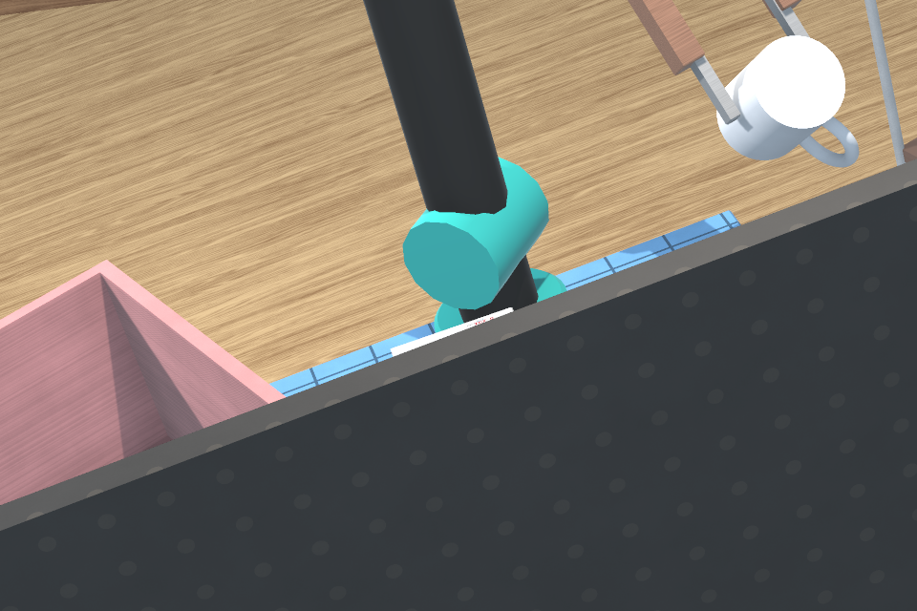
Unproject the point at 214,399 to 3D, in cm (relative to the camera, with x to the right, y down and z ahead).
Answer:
(-18.4, 7.1, 187.7)

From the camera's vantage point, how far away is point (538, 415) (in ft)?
3.90

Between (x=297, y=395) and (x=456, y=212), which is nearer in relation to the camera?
(x=297, y=395)

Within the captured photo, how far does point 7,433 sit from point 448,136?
16.76 inches

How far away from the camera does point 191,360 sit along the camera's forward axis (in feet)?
6.15

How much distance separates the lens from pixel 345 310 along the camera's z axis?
11.984 ft

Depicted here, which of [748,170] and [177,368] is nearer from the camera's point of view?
[177,368]

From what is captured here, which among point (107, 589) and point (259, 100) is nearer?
point (107, 589)

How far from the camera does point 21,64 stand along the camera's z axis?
4642 mm

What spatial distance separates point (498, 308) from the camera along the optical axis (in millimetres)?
1995

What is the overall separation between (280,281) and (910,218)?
2.63m

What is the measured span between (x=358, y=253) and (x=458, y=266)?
1.82m

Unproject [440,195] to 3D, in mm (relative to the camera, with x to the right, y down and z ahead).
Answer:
(-14, -86, 1939)

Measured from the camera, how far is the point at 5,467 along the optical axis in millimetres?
1987

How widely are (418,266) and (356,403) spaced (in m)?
0.82

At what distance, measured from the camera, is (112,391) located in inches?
79.42

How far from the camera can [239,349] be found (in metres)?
3.64
